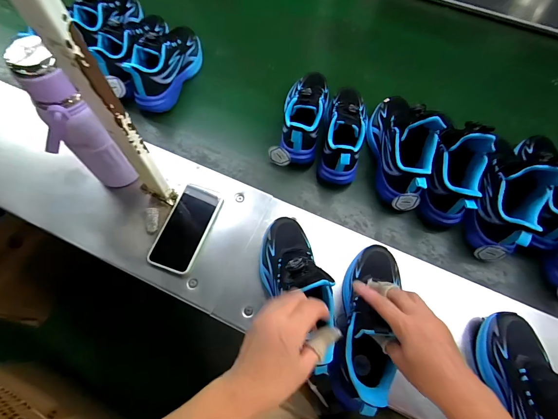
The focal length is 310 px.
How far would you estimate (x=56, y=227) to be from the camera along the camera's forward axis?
556 millimetres

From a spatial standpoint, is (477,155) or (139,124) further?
(139,124)

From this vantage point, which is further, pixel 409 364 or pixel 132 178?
pixel 132 178

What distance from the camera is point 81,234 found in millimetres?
559

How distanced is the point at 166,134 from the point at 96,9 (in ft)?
0.973

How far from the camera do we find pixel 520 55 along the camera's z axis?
913 millimetres

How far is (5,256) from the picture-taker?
848 millimetres

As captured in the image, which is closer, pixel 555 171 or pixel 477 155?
pixel 555 171

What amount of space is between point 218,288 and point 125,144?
0.268 m

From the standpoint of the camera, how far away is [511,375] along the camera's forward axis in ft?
1.377

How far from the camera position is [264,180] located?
62.5 cm

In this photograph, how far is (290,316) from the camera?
30.3cm

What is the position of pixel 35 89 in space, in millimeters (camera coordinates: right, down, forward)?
(-304, -150, 381)

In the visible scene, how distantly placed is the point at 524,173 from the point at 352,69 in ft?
2.061

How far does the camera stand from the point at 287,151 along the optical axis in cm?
59.9

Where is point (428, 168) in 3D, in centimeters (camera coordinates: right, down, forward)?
(26.2, -7.2, 53.6)

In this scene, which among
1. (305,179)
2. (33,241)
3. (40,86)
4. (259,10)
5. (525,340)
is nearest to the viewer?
(40,86)

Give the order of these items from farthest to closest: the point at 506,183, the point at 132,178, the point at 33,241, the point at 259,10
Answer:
the point at 259,10, the point at 33,241, the point at 132,178, the point at 506,183

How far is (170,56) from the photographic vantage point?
2.127ft

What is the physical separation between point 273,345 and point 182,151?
48.9 cm

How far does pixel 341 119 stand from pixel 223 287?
361 mm

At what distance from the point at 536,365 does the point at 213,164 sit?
0.614m

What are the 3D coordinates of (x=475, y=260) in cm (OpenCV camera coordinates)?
(36.3, 9.5, 56.4)
